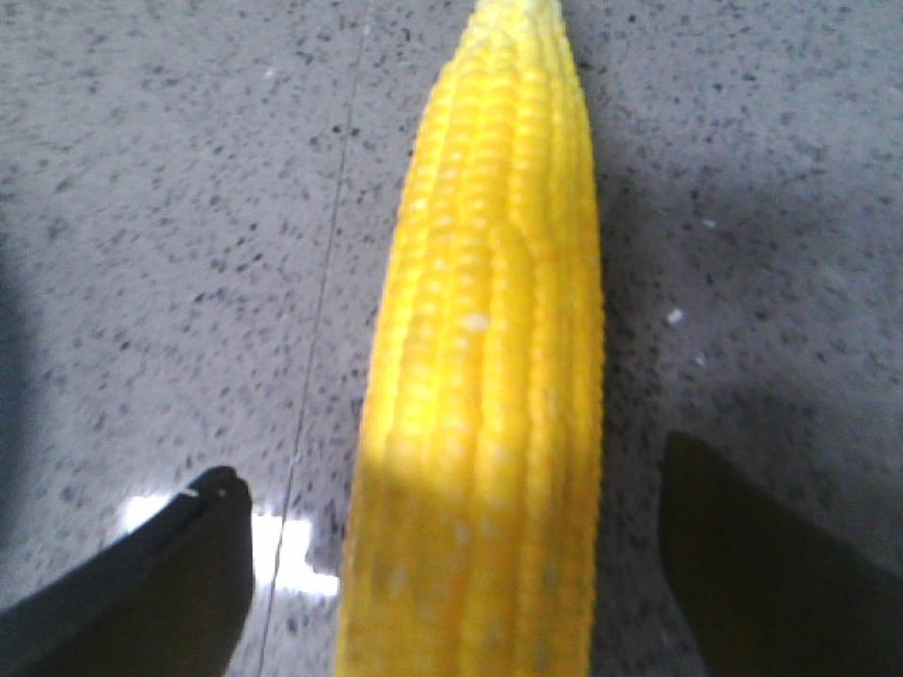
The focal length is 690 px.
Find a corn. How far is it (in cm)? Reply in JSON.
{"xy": [469, 571], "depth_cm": 11.8}
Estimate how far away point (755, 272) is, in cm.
17.1
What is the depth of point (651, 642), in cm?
16.1
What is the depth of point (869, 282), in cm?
16.8
